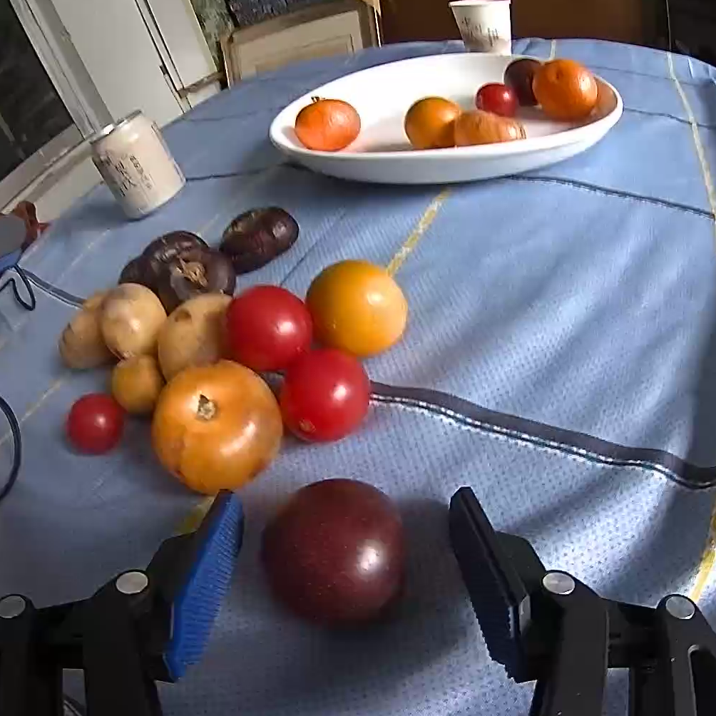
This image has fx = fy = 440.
<question>After swapping the orange tomato at 359,307 with the paper cup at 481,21, is the orange tomato at 359,307 on the right or left side of the paper cup, as seen by the camera?</question>
<answer>right</answer>
<question>If the photo were rotated 180 degrees, which side would the paper cup end up on, right or left?</question>
<answer>left</answer>
<question>If the robot must leave behind whichever item appears nearer the bottom of the photo, which of the paper cup or the orange tomato at 359,307 does it take?</question>
<answer>the paper cup</answer>
<question>If the orange tomato at 359,307 were picked up and set down right beside the paper cup, would it have moved mostly away from the camera or toward the camera?</question>
<answer>away from the camera</answer>
